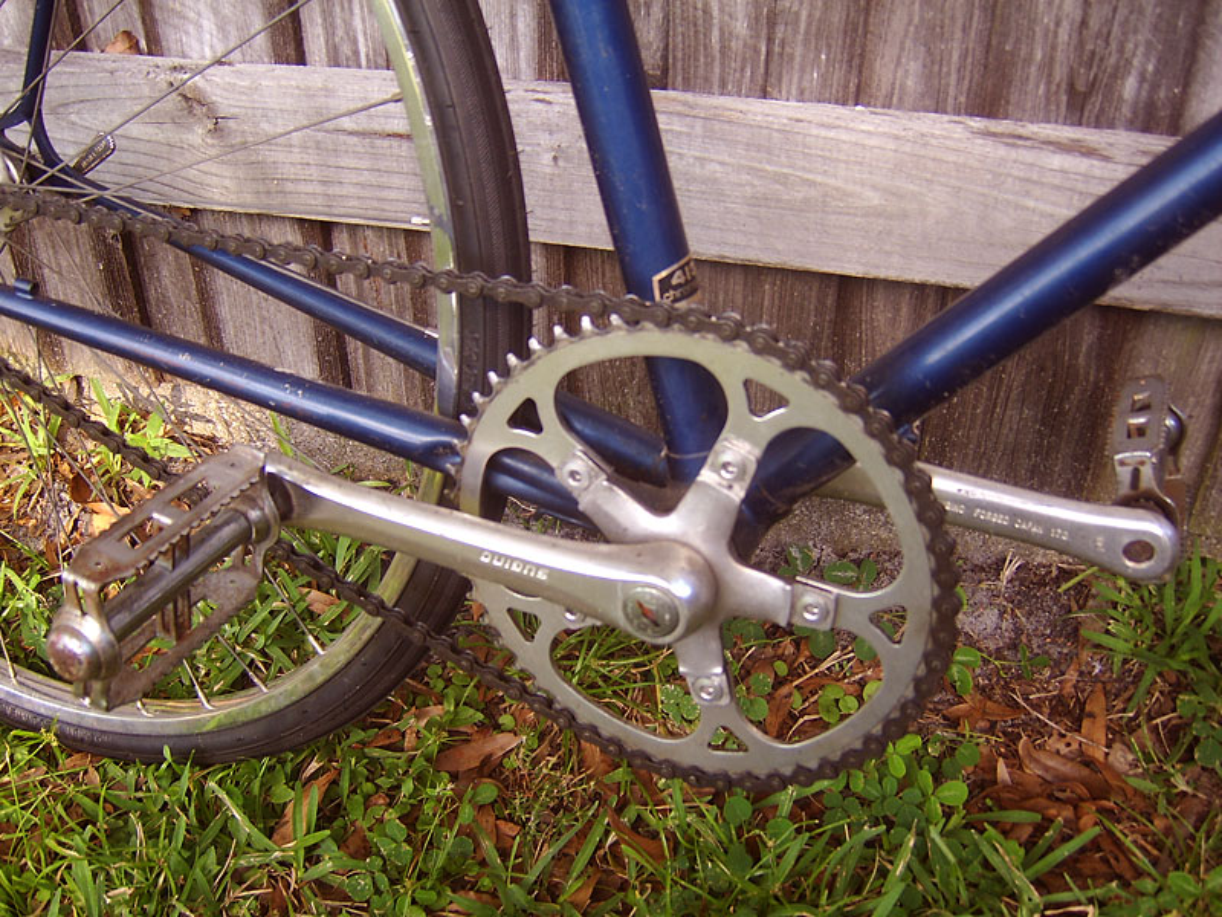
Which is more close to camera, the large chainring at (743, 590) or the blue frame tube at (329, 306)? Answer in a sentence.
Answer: Between the blue frame tube at (329, 306) and the large chainring at (743, 590), the nearer to the camera turns out to be the large chainring.
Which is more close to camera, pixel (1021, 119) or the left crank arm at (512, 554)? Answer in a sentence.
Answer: Between the left crank arm at (512, 554) and pixel (1021, 119), the nearer to the camera turns out to be the left crank arm at (512, 554).
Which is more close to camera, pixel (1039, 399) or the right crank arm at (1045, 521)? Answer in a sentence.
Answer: Between the right crank arm at (1045, 521) and pixel (1039, 399), the nearer to the camera turns out to be the right crank arm at (1045, 521).
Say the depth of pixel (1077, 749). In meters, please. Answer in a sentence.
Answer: The distance between the lens and pixel (1077, 749) is 0.827m.
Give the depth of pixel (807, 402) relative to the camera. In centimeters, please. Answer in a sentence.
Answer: Seen from the camera, pixel (807, 402) lies at a depth of 61.2cm.
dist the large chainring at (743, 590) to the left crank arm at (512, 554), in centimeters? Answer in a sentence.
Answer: The left crank arm at (512, 554) lies at a distance from the large chainring at (743, 590) of about 10.1cm.
